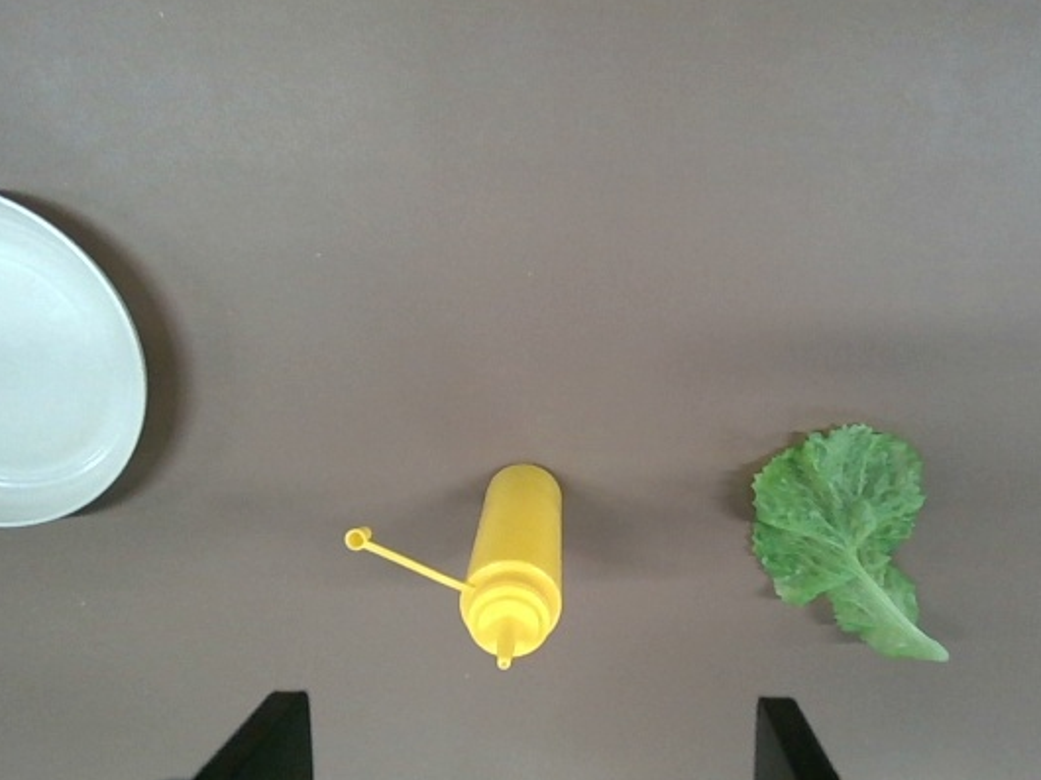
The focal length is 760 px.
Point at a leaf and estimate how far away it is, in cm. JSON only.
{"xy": [841, 533], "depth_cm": 47.1}
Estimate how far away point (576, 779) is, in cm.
55.4
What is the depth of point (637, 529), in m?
0.494
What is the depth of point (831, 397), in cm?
47.0
